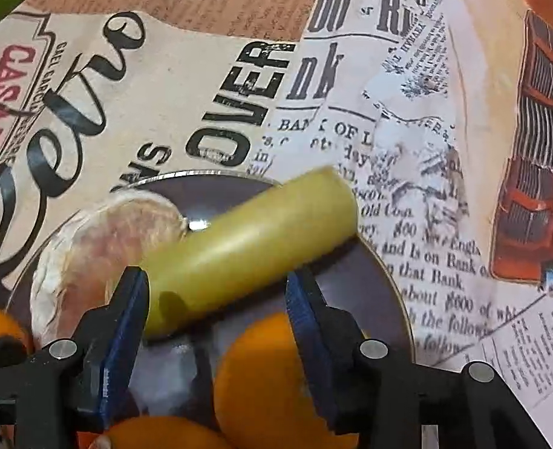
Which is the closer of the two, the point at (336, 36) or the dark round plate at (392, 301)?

the dark round plate at (392, 301)

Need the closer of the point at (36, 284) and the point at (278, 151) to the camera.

the point at (36, 284)

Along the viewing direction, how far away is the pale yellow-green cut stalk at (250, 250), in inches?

about 5.9 inches

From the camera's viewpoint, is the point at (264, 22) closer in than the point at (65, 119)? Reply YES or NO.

NO

